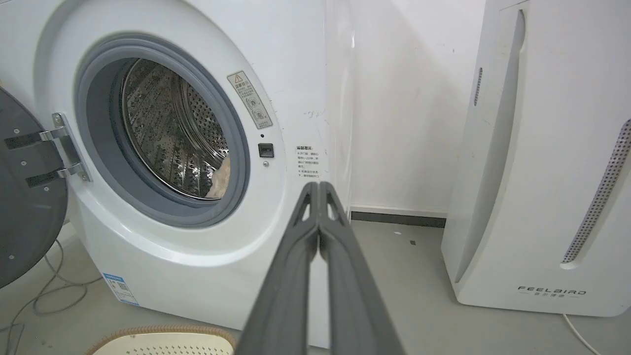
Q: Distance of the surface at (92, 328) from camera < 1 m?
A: Yes.
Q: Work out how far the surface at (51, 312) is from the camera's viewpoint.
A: Around 0.665 m.
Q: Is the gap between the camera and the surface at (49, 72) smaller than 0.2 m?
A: No.
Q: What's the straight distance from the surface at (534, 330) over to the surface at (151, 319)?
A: Straight line: 0.965 m.
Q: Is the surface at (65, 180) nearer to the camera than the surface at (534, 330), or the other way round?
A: The surface at (65, 180) is the nearer one.
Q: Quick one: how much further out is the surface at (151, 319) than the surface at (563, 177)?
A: 0.224 m.
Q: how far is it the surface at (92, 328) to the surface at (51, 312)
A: Roughly 0.185 m in a straight line.
